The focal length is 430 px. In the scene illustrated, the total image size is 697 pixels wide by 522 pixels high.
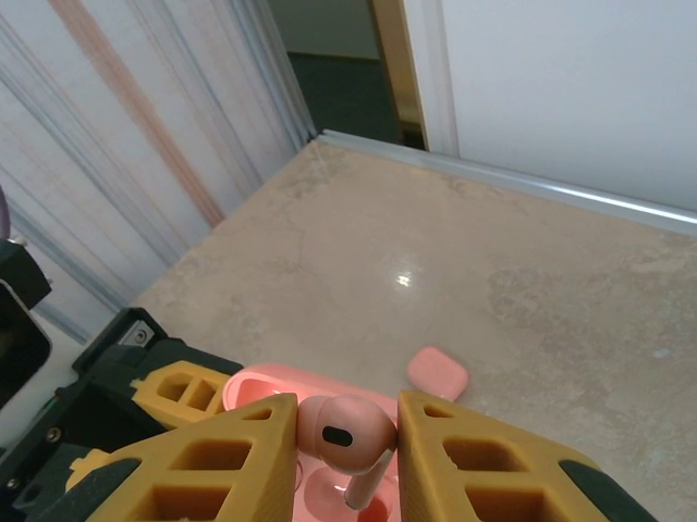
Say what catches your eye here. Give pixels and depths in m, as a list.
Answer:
- spare pink case (438, 372): 0.429 m
- counter (523, 284): 0.489 m

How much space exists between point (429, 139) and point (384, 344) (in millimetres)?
436

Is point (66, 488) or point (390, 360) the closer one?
point (66, 488)

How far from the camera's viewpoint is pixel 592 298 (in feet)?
1.484

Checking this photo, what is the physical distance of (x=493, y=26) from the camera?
552 millimetres

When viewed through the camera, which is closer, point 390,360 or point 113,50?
point 390,360

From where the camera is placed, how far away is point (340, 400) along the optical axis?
88 mm

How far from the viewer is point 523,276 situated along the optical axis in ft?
1.625

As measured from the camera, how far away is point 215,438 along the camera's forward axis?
2.82 inches

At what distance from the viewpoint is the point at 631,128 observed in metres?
0.531

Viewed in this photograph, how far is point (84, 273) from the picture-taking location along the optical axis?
66.6 cm

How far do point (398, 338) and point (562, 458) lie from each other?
0.430 m

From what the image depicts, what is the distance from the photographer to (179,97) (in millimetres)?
682

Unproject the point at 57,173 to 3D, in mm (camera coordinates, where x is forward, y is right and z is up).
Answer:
(595, -404, 119)

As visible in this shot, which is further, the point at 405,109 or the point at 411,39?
the point at 405,109

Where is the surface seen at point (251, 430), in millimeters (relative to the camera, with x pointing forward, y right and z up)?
(73, -16, -30)

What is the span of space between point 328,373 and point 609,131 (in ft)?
1.546

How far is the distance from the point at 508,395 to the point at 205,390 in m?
0.343
